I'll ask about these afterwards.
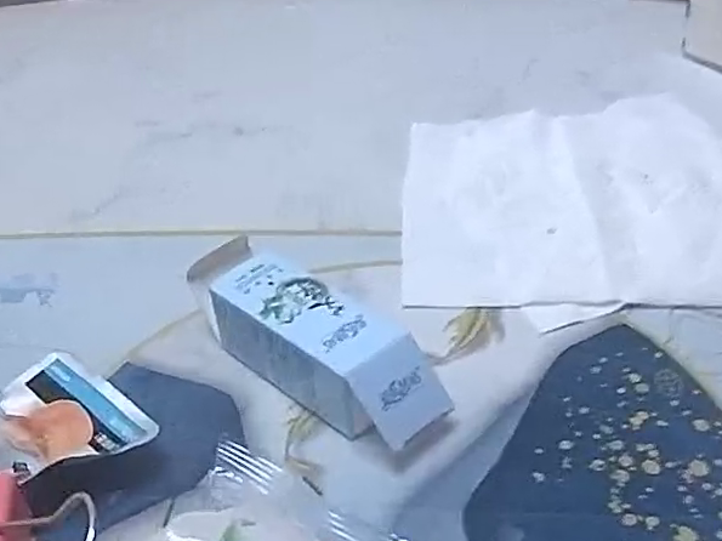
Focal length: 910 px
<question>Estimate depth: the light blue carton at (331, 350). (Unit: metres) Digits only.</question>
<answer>0.292</answer>
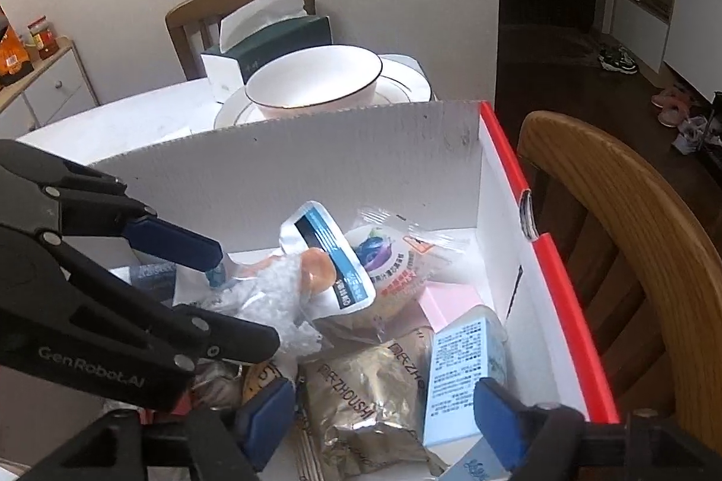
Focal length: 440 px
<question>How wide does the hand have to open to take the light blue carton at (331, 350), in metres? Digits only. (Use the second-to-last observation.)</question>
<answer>0.041</answer>
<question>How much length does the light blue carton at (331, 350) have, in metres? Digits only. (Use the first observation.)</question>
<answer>0.097</answer>
